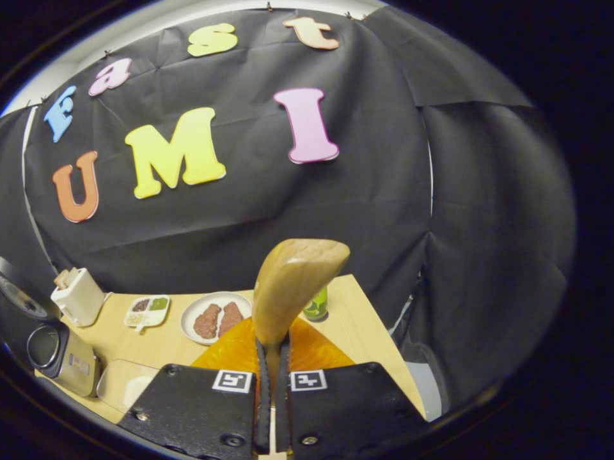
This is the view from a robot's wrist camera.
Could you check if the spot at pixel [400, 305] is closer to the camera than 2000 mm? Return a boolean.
true

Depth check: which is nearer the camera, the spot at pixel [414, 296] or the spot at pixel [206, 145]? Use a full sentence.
In this photo, of the spot at pixel [414, 296] and the spot at pixel [206, 145], the one closer to the camera is the spot at pixel [206, 145].

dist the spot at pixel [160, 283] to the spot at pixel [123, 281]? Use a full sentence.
The vector from the spot at pixel [160, 283] to the spot at pixel [123, 281] has a length of 191 mm.

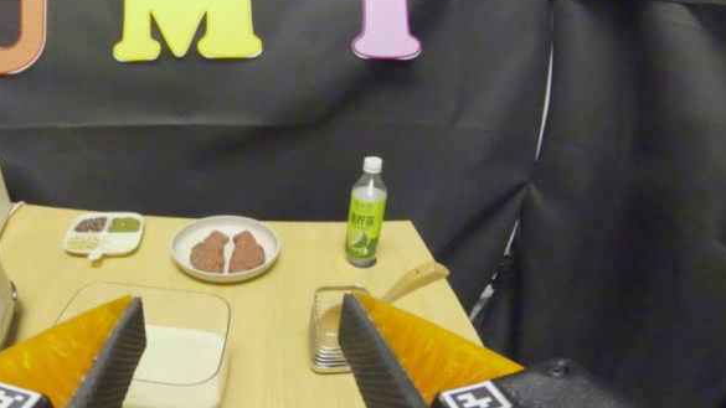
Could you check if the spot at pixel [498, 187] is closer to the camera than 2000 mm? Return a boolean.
true

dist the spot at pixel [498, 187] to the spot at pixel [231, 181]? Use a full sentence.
The vector from the spot at pixel [498, 187] to the spot at pixel [231, 181] has a length of 726 mm.

